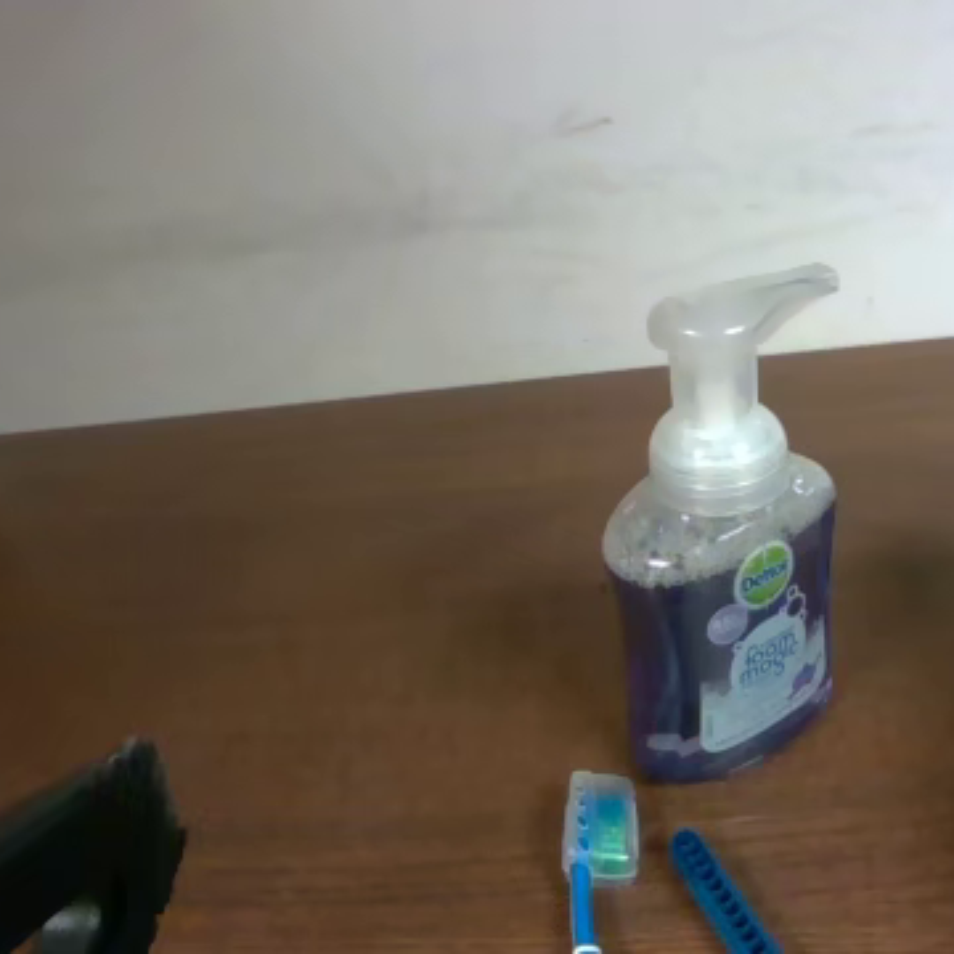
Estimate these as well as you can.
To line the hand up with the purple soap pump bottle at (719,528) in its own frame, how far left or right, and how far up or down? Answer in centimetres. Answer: 3.7cm right; 5.3cm down
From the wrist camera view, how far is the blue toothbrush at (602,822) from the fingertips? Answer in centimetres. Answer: ~19.9cm
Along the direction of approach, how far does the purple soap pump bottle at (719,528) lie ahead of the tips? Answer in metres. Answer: ~0.152m
